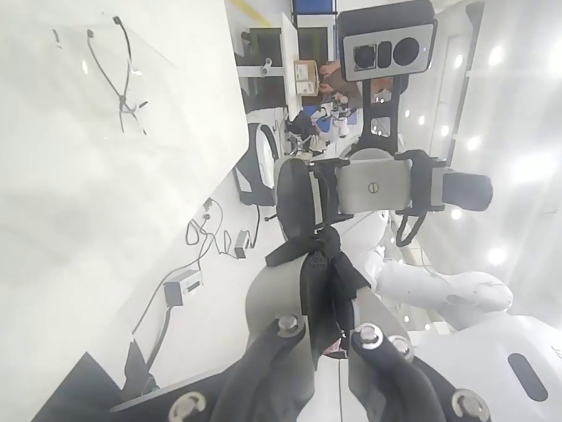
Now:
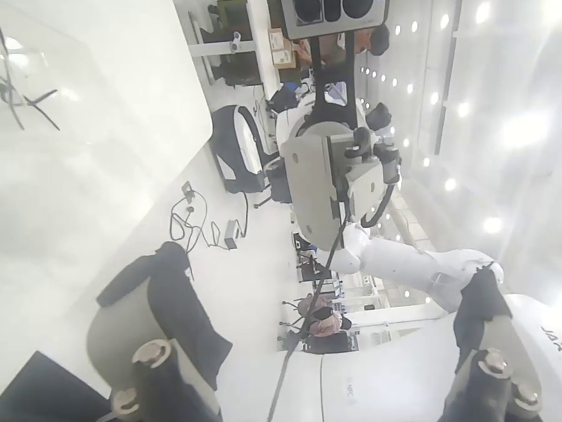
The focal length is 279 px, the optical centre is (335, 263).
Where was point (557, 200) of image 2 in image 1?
[561, 237]
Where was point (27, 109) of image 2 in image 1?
[128, 116]
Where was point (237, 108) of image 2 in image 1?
[260, 126]
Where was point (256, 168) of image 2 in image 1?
[271, 183]
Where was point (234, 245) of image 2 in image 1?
[243, 254]
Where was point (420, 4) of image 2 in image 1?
[437, 44]
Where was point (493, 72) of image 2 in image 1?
[504, 110]
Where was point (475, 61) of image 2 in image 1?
[487, 99]
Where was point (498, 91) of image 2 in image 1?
[508, 129]
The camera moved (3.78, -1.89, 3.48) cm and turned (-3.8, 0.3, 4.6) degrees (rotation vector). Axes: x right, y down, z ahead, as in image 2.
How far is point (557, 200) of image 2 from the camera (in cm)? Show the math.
Match in image 1: (561, 237)
Lens distortion: small
Corrected for the turn = (561, 237) rotated by (3.8, -0.3, -4.6) degrees = (557, 200)
Parallax in x = 557 - 557 = 0 px, too small to triangulate
Estimated depth ≈ 351.6 cm
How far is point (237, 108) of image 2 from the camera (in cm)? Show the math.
Match in image 1: (260, 126)
Lens distortion: small
Corrected for the turn = (260, 126) rotated by (3.8, -0.3, -4.6) degrees = (244, 109)
Parallax in x = 244 - 237 = 7 px, too small to triangulate
Estimated depth ≈ 240.8 cm
